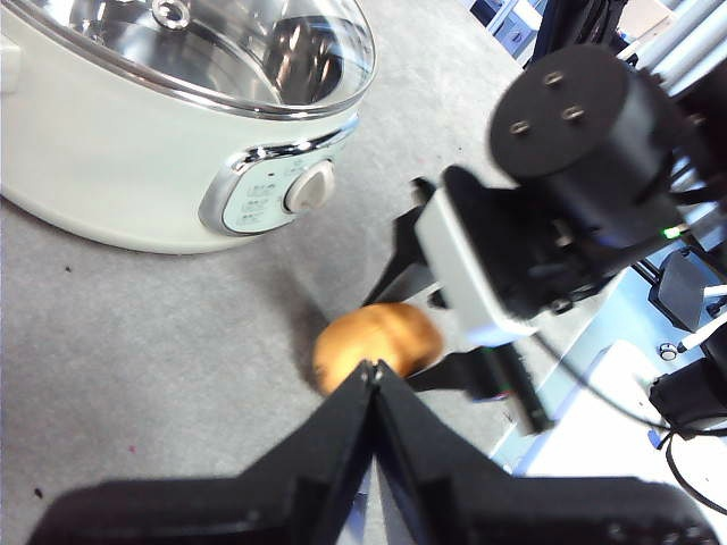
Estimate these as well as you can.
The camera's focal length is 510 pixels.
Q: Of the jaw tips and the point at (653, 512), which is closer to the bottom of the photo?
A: the point at (653, 512)
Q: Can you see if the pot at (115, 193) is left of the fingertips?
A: yep
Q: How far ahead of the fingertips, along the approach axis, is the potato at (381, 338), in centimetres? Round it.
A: 16
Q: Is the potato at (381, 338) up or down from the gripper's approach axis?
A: down
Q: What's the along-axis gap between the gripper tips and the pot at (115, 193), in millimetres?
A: 150
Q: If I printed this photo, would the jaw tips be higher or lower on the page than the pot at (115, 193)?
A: lower
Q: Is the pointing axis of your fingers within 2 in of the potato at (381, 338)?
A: nope
